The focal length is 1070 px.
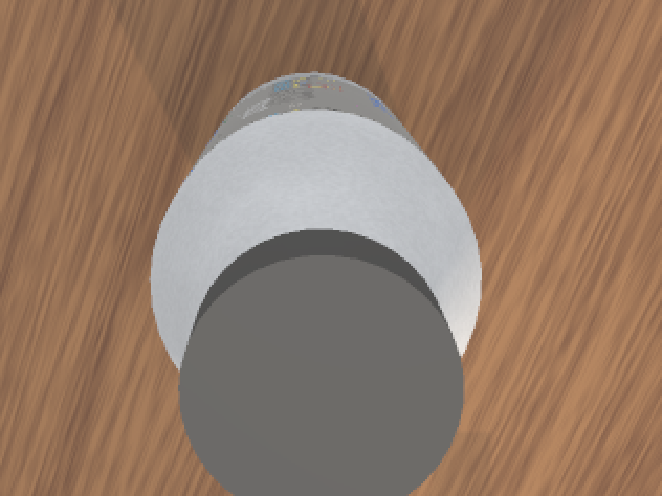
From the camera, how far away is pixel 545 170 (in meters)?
0.25

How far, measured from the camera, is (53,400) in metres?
0.26

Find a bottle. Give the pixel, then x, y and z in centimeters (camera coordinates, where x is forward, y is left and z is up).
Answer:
(317,317), at (11.0, 0.1, -0.7)

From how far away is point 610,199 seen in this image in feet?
0.84

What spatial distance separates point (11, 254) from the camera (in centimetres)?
25.4

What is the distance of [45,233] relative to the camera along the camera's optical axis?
0.25 metres

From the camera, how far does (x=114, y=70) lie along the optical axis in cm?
24.5

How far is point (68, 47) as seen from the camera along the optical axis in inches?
9.61
